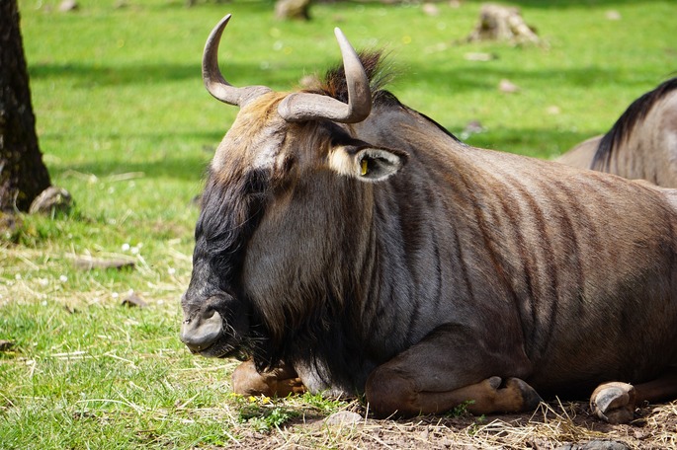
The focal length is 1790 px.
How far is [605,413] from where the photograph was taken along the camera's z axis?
9.62 m

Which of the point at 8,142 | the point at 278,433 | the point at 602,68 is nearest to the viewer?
the point at 278,433

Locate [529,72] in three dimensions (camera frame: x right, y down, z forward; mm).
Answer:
(4033, -3229, 37875)

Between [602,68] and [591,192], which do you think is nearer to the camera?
[591,192]

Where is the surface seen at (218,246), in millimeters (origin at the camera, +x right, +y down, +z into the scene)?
(-599, 106, 8977)

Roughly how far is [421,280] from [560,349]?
41.3 inches

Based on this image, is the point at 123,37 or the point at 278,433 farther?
the point at 123,37

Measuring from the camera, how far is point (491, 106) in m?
33.1

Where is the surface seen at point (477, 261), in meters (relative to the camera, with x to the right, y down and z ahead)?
(0.78, 0.20, 10.06)

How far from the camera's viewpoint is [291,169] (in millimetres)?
9203

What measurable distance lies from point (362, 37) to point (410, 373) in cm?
3483

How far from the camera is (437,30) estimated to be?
153 ft

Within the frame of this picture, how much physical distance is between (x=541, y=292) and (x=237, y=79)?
26.2m

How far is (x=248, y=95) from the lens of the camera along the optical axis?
34.2ft

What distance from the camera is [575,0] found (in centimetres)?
5569

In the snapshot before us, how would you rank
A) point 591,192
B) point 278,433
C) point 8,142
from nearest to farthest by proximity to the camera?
point 278,433
point 591,192
point 8,142

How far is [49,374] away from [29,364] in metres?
0.62

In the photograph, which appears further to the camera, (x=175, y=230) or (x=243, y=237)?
(x=175, y=230)

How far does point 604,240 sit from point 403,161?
231cm

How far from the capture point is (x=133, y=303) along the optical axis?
45.6 feet

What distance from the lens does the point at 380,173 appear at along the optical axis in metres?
8.93

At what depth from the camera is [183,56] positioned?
4094cm

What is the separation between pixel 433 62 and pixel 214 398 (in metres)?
30.7
